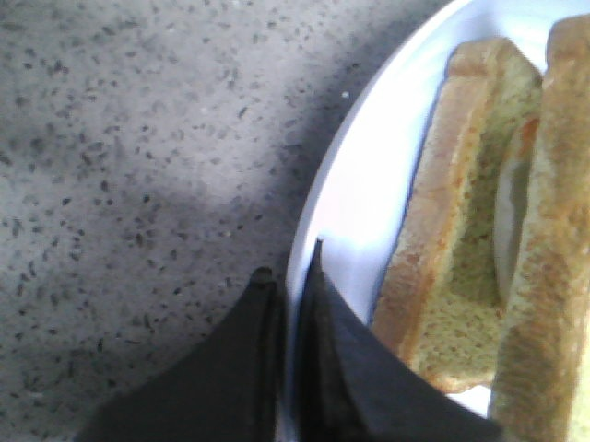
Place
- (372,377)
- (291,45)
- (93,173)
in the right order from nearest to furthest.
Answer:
(372,377), (93,173), (291,45)

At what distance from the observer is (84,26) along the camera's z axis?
11.4 centimetres

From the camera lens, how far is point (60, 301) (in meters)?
0.116

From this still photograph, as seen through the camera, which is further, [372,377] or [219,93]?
[219,93]

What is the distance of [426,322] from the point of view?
0.455 feet

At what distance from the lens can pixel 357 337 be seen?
0.281 feet

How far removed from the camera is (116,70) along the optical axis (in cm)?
11.8

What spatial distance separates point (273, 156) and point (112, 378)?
78 mm

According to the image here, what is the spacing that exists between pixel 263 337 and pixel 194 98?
0.237ft

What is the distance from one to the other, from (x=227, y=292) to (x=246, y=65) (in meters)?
0.069

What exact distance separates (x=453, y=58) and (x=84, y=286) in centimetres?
13.3

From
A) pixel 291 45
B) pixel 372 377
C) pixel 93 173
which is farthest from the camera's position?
pixel 291 45

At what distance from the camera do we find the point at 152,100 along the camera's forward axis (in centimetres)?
12.3

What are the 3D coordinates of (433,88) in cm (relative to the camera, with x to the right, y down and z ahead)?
(4.7, -3.8, 15.4)

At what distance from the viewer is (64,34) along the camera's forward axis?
0.112m

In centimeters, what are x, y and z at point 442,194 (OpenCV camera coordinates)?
(4.6, -0.2, 14.1)

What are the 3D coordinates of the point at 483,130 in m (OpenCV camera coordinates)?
(0.059, -0.022, 0.144)

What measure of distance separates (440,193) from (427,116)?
0.030 metres

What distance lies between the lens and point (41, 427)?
0.380 feet

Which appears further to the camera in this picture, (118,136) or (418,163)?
(418,163)

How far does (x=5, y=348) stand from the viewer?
0.111 m

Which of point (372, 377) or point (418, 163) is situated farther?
point (418, 163)

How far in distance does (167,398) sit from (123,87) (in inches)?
3.35
